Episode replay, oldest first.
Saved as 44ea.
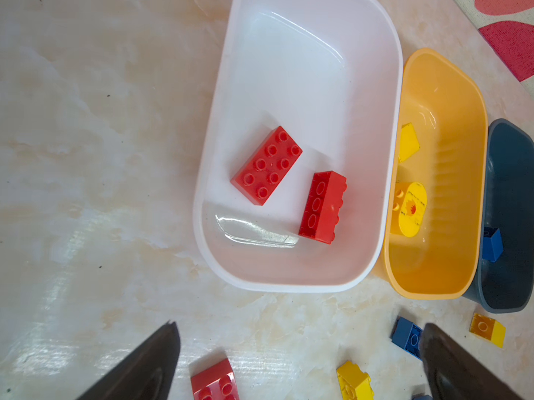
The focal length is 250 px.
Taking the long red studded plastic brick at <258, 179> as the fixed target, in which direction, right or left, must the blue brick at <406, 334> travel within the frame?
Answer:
left
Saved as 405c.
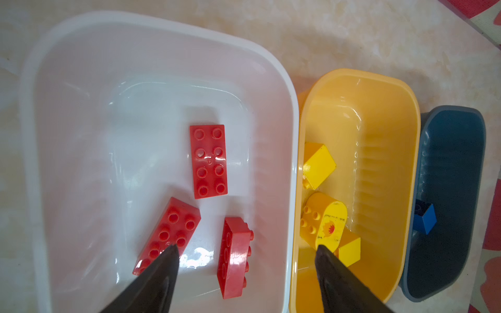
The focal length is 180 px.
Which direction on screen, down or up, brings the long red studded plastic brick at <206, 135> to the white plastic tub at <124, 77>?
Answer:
up
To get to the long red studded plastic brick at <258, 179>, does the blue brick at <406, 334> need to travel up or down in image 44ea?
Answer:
up
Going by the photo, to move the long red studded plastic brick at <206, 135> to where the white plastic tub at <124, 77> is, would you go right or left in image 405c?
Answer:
left
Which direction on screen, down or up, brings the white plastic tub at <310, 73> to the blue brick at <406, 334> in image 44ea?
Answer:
down
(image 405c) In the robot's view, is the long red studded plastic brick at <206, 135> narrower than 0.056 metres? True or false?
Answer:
true
